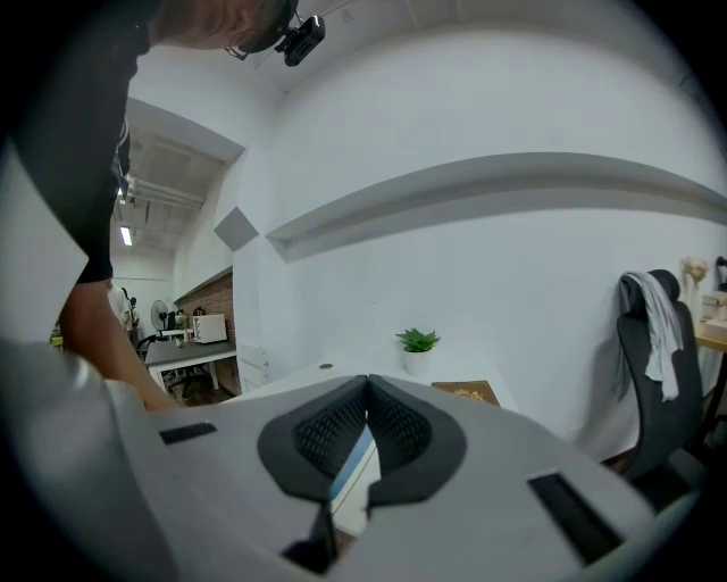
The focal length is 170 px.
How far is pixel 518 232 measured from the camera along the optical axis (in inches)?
19.81

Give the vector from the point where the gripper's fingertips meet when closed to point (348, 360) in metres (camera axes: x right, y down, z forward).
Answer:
(-0.088, 0.299, 0.718)

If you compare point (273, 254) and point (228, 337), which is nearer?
point (273, 254)

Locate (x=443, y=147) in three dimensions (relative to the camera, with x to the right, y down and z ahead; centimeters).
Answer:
(27.3, -51.3, 47.7)

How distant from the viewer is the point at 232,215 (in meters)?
0.809

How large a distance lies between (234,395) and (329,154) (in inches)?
97.83

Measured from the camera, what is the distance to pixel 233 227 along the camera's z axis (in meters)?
0.883

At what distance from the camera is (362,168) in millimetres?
619

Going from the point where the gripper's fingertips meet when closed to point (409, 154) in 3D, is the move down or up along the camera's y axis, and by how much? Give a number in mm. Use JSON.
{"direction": "up", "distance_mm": 566}

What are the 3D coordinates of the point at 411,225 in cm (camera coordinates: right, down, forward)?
(19.1, -27.9, 69.5)

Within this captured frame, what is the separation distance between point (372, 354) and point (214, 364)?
252.0cm

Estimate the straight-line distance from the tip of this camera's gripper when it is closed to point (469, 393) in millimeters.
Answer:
400

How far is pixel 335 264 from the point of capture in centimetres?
86.6

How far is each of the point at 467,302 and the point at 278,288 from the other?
38.91 inches

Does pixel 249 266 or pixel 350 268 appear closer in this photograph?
pixel 350 268

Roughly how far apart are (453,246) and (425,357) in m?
0.435

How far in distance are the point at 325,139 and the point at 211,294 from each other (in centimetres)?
220.5

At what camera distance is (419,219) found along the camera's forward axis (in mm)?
680

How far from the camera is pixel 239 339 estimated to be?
38.38 inches

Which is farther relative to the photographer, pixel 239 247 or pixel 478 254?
pixel 239 247

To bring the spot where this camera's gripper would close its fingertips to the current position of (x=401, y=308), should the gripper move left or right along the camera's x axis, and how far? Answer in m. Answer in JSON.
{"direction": "right", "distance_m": 0.152}

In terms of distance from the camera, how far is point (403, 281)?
2.320 feet

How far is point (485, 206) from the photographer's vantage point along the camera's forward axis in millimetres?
558

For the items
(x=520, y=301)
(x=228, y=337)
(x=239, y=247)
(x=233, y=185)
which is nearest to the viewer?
(x=520, y=301)

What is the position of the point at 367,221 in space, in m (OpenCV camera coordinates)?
(0.002, -0.335, 0.790)

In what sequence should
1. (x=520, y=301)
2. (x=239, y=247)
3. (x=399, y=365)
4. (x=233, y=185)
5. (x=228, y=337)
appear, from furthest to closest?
(x=228, y=337) → (x=239, y=247) → (x=233, y=185) → (x=399, y=365) → (x=520, y=301)

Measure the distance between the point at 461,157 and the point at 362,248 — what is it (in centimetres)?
54.7
